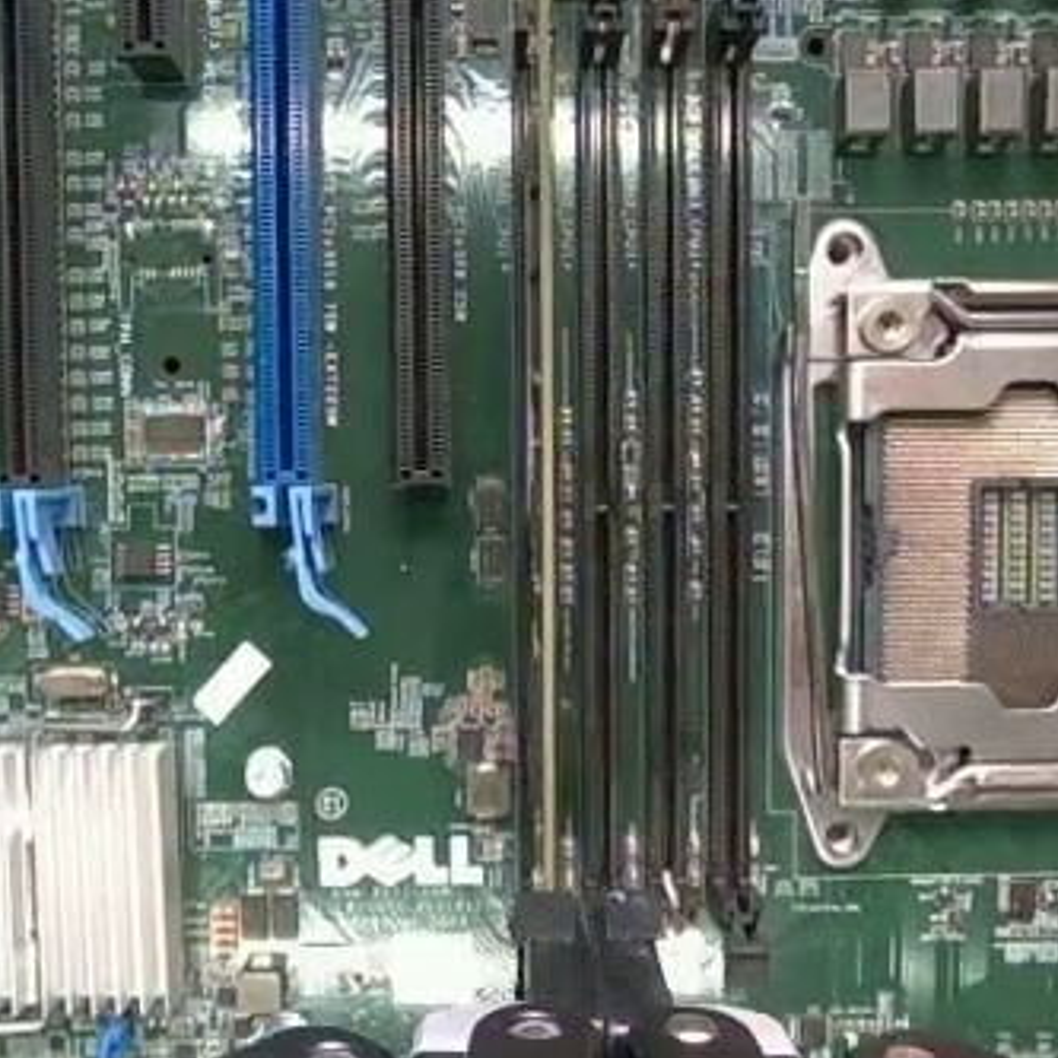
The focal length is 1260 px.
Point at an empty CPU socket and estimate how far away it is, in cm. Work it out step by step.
Pixel: (1027, 541)
Edge pixels: (1019, 281), (1019, 808)
Span in the image = 808 - 281 = 527 px
Real span: about 8.3 cm
Distance from the camera = focal length * real span / span in the image = 1260 * 8.3 / 527 = 19.8 cm
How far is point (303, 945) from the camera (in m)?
0.203
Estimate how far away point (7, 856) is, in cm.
19.4
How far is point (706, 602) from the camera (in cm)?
19.9
